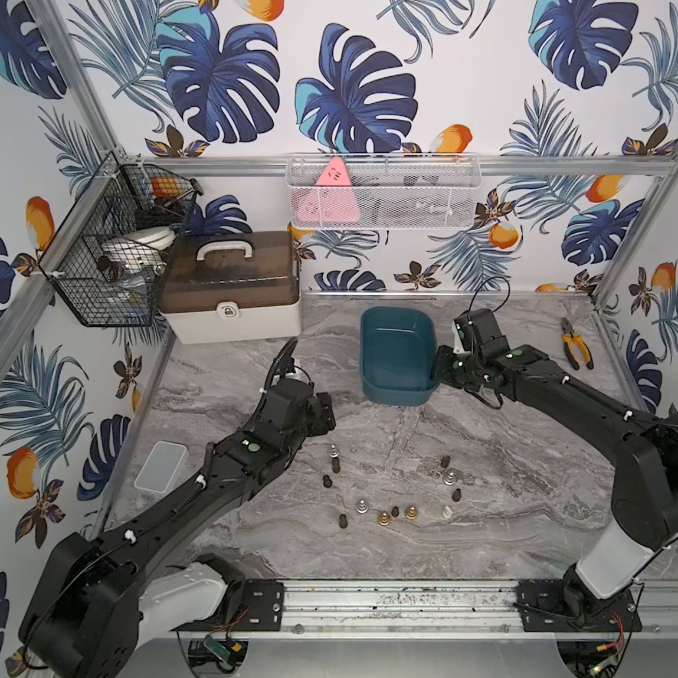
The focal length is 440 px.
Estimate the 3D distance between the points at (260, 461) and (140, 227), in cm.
61.7
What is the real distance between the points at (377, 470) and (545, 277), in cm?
73.6
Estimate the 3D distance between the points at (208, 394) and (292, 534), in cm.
38.8
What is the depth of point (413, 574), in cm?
79.9
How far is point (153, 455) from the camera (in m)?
0.919
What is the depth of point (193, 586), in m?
0.589
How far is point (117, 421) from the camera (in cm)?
97.8
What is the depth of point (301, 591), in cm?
78.9
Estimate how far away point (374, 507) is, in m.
0.872
